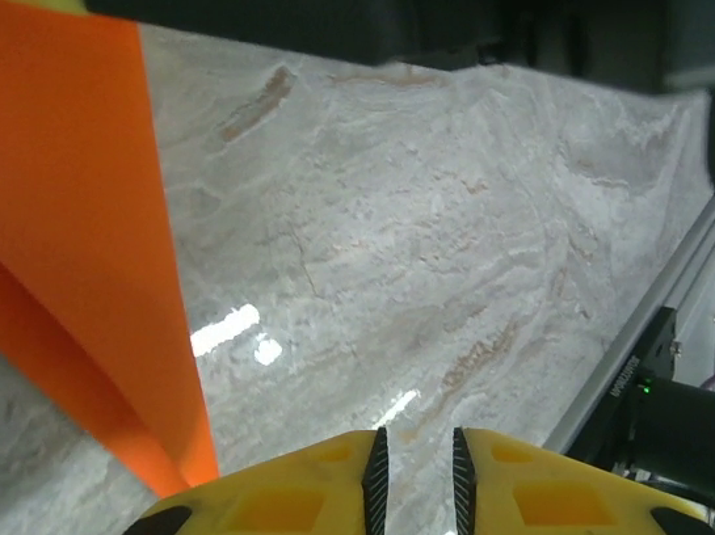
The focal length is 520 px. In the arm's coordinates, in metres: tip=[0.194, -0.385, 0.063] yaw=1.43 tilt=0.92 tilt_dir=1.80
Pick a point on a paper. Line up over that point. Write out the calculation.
Paper: at (79, 210)
Where the gripper would land: (257, 386)
Gap right in the image ≈ -0.036 m
Gap up in the image ≈ 0.044 m
Image right, in the arm's axes = (cos(yaw), sin(yaw)) = (cos(1.43), sin(1.43)) = (0.140, 0.990)
Image up, in the arm's axes = (-sin(yaw), cos(yaw)) = (-0.990, 0.140)
Move = gap right · image right + gap up · image up = -0.036 · (0.140, 0.990) + 0.044 · (-0.990, 0.140) = (-0.049, -0.029) m
Target = tip + move = (0.194, -0.385) + (-0.049, -0.029) = (0.145, -0.414) m
Length of the move = √((-0.049)² + (-0.029)²) = 0.057 m
Lined up before moving (within 0.02 m)? 0.057 ≥ 0.02, so no
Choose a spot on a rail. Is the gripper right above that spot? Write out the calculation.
Rail: at (625, 348)
Where the gripper would land: (257, 386)
Gap right in the image ≈ 0.280 m
Gap up in the image ≈ -0.061 m (as if seen from straight overhead; perspective puts the point's pixel above the landing spot)
Image right, in the arm's axes = (cos(yaw), sin(yaw)) = (cos(1.43), sin(1.43)) = (0.140, 0.990)
Image up, in the arm's axes = (-sin(yaw), cos(yaw)) = (-0.990, 0.140)
Move = gap right · image right + gap up · image up = 0.280 · (0.140, 0.990) + (-0.061) · (-0.990, 0.140) = (0.100, 0.269) m
Target = tip + move = (0.194, -0.385) + (0.100, 0.269) = (0.294, -0.116) m
Length of the move = √(0.100² + 0.269²) = 0.287 m
Lined up (within 0.02 m)? 0.287 ≥ 0.02, so no
